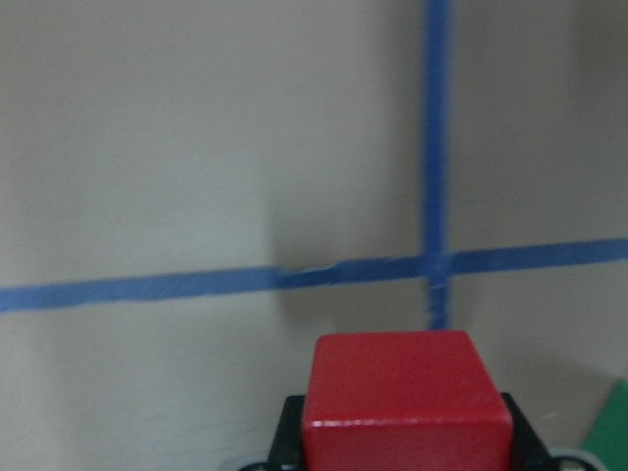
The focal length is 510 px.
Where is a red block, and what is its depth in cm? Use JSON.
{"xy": [406, 419], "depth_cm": 11.7}
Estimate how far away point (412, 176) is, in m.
0.21
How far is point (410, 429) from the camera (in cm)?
11.7
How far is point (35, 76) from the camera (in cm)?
18.7
